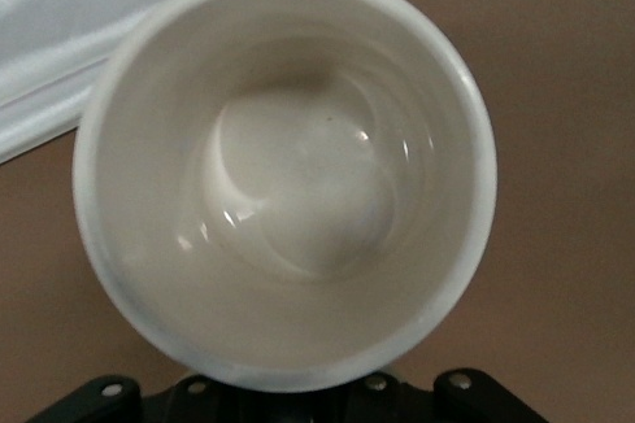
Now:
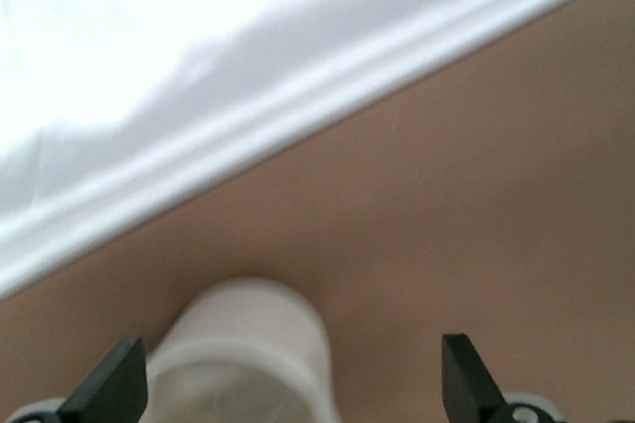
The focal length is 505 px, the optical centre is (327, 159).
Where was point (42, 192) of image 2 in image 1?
[82, 30]
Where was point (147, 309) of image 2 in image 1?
hidden
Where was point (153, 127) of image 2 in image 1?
out of view
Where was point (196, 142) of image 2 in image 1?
out of view
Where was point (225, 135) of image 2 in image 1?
out of view
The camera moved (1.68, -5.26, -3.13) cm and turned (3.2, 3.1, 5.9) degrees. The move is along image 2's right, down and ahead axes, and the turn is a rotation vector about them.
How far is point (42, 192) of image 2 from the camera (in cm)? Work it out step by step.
Same point in image 1: (82, 30)
Lens distortion: small
Without the rotation = (82, 30) rotated by (-3.2, -3.1, -5.9) degrees = (40, 84)
Parallax in y = 84 − 192 = -108 px
Pixels from centre = 84 − 159 = -75 px
Depth = (focal length × move down − pixels from centre × move ahead) / parallax = (505 × (-5.26) − (-75) × (-3.13)) / (-108) = (-2656.3 − 234.75) / (-108) = -2891.05 / (-108) = 26.8 cm
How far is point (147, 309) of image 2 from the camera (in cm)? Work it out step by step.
Same point in image 1: hidden, so can't triangulate
Depth by eye ≈ 27.8 cm
